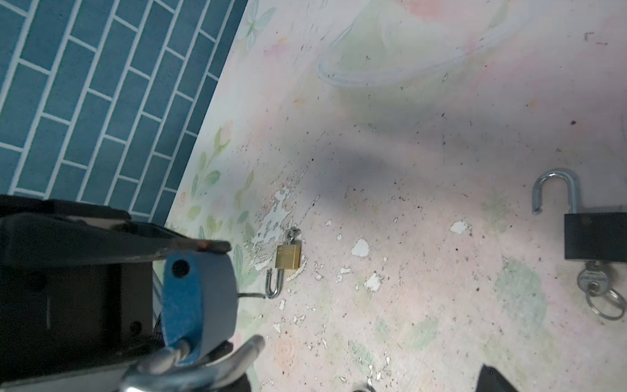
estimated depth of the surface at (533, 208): 19.6 centimeters
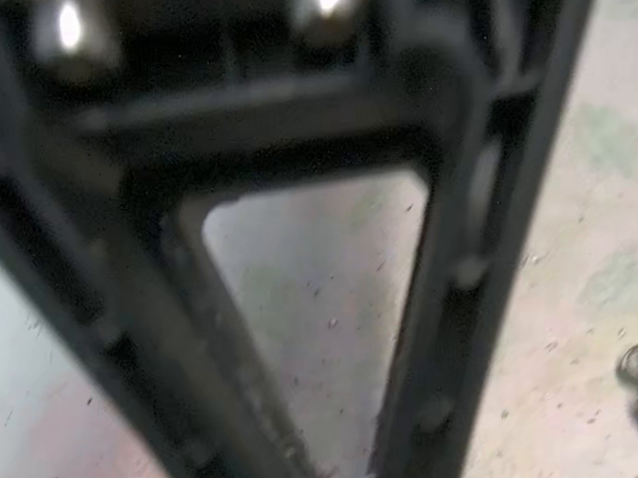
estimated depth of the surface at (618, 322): 20.6 centimeters
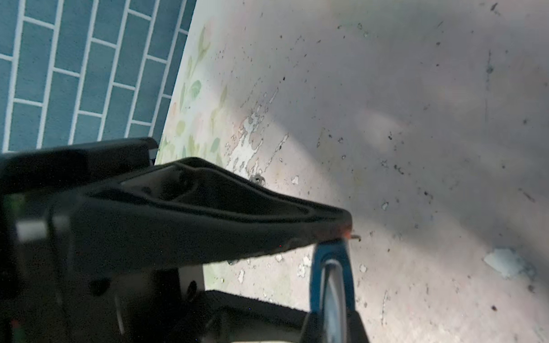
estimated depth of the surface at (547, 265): 9.4 centimeters
